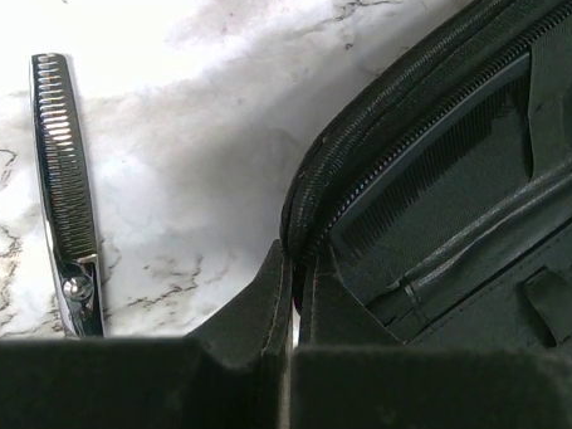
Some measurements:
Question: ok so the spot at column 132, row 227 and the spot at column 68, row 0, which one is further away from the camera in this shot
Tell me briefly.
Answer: It would be the spot at column 132, row 227.

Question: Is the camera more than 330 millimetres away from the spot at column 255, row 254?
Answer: Nope

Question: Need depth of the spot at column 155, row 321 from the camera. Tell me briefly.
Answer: Maybe 178 millimetres.

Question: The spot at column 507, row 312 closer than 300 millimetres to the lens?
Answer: Yep

